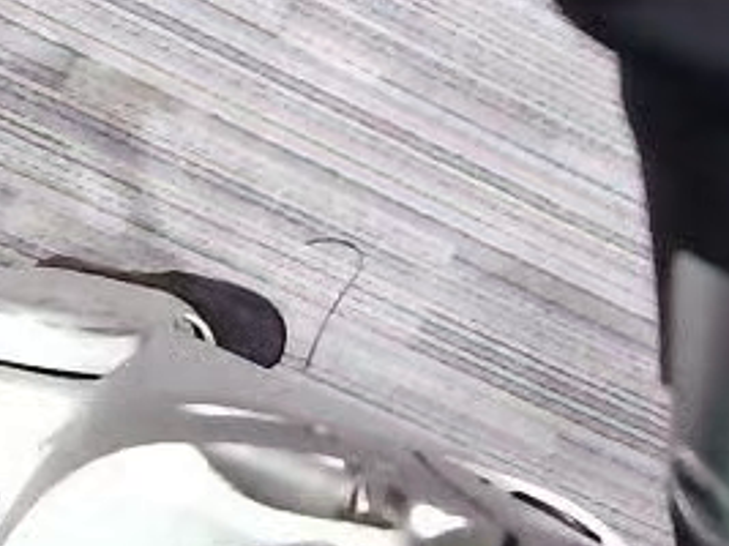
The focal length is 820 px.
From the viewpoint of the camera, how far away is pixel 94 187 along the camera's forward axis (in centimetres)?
56.7

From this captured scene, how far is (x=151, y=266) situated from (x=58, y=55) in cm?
16.2

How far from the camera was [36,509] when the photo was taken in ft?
0.448

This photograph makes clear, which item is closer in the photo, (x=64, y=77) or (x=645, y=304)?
(x=64, y=77)

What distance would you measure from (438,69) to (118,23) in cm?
24.0

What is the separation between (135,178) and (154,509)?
0.483 m

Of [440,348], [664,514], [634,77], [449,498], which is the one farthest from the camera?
[664,514]

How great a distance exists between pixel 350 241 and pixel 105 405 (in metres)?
0.410

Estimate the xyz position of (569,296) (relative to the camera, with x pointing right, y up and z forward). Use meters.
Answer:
(0.157, -0.016, 0.649)

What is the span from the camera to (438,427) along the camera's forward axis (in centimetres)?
62.9

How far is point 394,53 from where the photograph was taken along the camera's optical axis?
61.1 cm

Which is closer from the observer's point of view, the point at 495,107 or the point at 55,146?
the point at 55,146

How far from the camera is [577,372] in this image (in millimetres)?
651

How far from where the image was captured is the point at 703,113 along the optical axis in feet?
0.204

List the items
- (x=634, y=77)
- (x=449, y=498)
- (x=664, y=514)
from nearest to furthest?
(x=634, y=77), (x=449, y=498), (x=664, y=514)

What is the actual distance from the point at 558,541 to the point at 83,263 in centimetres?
51.2

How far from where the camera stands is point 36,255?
0.561 meters

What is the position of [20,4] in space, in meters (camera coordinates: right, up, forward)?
(-0.242, 0.188, 0.547)

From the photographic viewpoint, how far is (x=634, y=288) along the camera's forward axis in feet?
2.170

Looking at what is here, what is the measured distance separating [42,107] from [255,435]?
19.39 inches

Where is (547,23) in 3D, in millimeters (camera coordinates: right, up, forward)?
(145, 198, 639)

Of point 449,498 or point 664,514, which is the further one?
point 664,514

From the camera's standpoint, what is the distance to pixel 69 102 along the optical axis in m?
0.559
